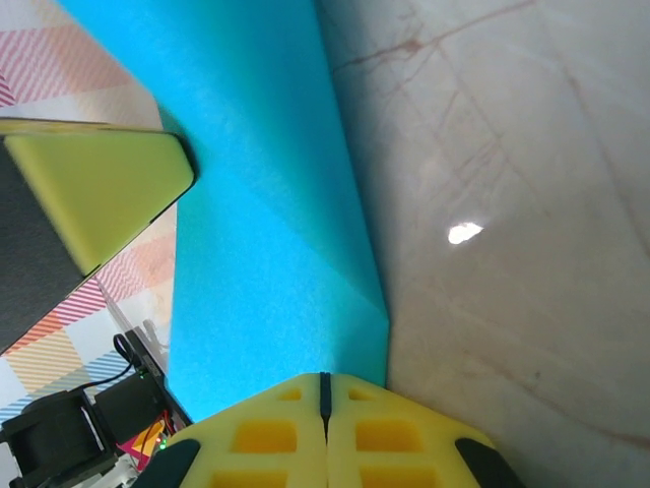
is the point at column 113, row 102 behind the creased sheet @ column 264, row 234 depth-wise Yes
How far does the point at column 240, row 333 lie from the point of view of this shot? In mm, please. 125 millimeters
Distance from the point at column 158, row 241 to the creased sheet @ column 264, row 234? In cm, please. 12.3 centimeters
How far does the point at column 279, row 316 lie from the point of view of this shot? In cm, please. 10.1 centimeters
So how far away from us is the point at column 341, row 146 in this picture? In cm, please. 6.2 centimeters
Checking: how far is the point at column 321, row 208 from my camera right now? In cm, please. 6.7 centimeters
